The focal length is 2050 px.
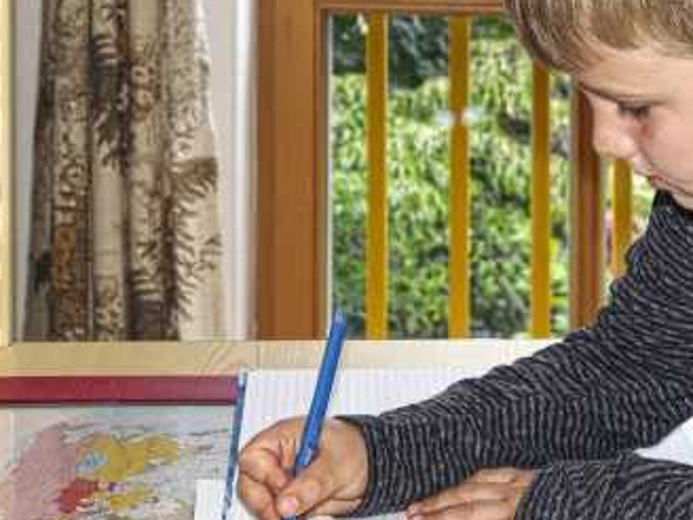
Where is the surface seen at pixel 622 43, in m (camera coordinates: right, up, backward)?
(0.14, 0.11, -1.02)

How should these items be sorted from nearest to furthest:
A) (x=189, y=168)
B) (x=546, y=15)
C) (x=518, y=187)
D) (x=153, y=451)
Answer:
(x=546, y=15) < (x=153, y=451) < (x=189, y=168) < (x=518, y=187)

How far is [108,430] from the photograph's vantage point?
1318mm

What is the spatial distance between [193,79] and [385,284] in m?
0.78

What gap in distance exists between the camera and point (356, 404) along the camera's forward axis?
136 cm

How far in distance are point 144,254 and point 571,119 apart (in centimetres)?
85

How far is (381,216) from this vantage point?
328 cm

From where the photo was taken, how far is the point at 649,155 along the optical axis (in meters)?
1.05

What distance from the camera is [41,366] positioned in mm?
1489

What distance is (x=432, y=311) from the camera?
11.1 ft

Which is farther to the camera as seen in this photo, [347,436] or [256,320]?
[256,320]

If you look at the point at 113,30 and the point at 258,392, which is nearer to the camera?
the point at 258,392

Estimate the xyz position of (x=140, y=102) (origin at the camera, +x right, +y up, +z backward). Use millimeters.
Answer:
(-264, 202, -2638)

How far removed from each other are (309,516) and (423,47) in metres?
2.21

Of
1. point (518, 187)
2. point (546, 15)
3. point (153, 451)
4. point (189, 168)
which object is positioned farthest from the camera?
point (518, 187)

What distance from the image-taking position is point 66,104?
2658 mm

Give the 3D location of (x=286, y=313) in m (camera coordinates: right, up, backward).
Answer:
(-0.09, -0.08, -3.05)

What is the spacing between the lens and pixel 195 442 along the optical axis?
1.30 meters

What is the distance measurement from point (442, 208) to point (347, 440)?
2.19 metres

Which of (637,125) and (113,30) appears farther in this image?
(113,30)

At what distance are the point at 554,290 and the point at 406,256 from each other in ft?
0.83

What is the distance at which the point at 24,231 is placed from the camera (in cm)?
283

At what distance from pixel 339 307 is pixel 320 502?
218 cm
